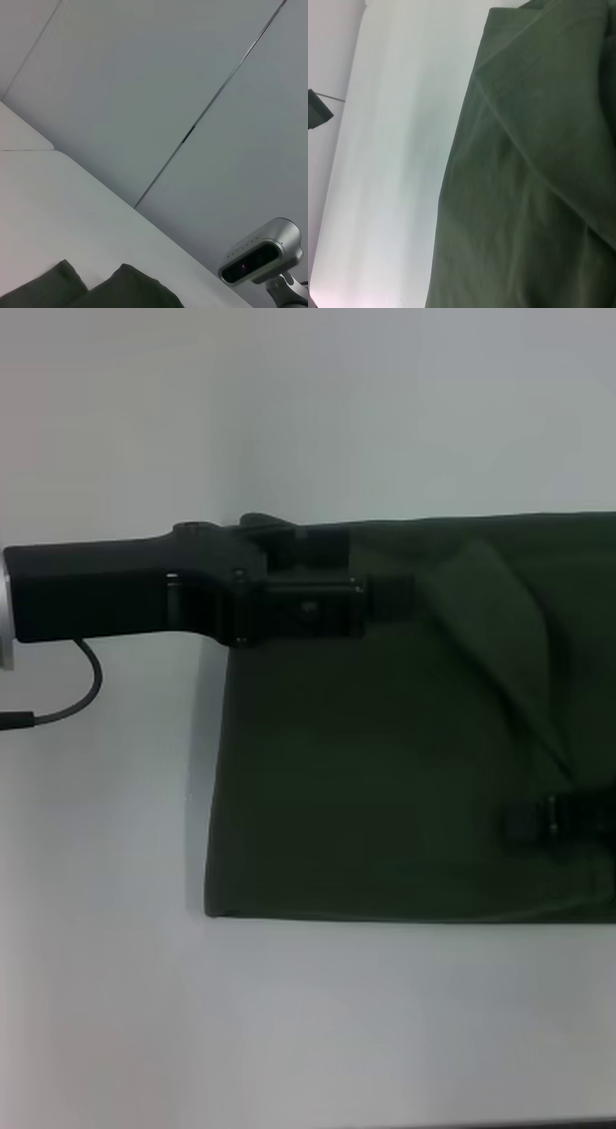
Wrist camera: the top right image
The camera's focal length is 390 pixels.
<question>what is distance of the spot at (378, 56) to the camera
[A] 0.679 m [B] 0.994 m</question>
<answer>A</answer>
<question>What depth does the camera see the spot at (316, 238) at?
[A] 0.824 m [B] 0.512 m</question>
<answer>A</answer>
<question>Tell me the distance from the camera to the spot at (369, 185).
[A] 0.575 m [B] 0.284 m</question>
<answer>A</answer>
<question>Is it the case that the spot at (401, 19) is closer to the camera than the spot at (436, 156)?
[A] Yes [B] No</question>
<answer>B</answer>
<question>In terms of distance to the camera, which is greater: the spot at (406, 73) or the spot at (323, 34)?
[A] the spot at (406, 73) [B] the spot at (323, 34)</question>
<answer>B</answer>
